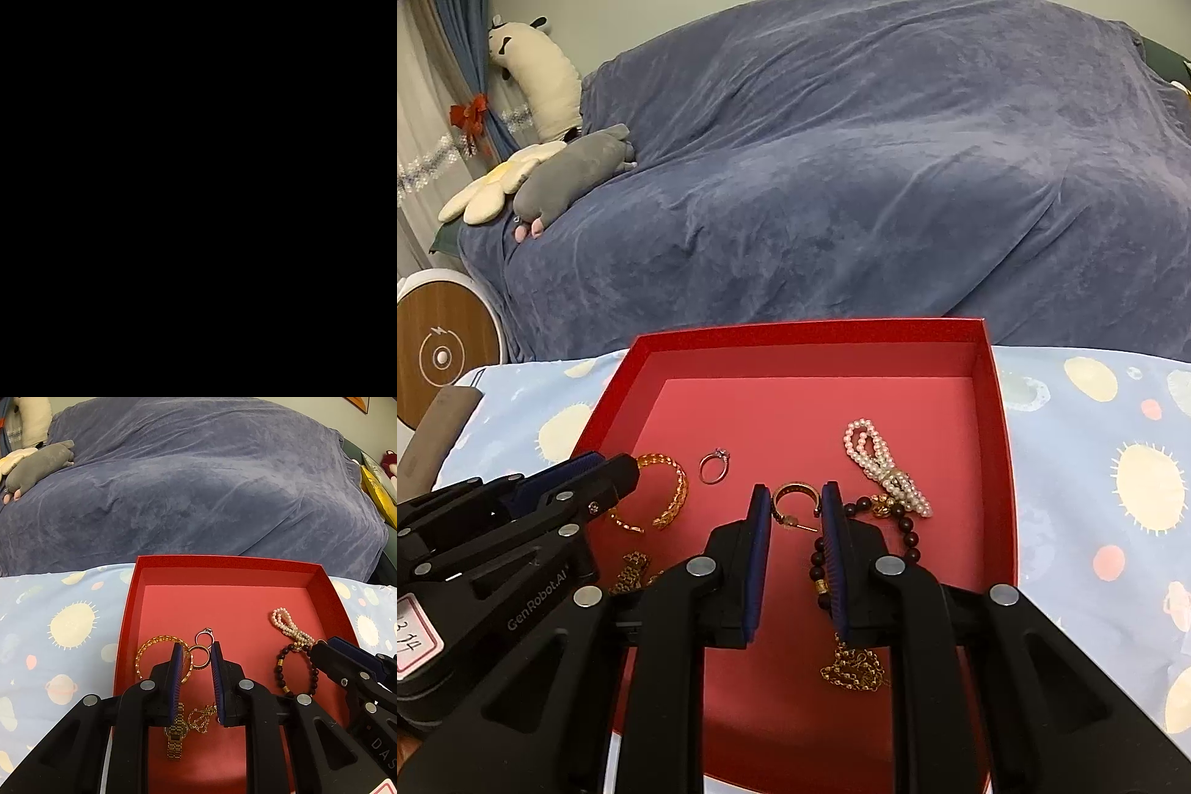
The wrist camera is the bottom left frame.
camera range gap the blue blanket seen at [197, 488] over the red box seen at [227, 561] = 33.3 cm
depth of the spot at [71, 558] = 65.0 cm
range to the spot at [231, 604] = 22.7 cm
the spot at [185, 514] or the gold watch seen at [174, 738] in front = the gold watch seen at [174, 738]
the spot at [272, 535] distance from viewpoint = 64.4 cm
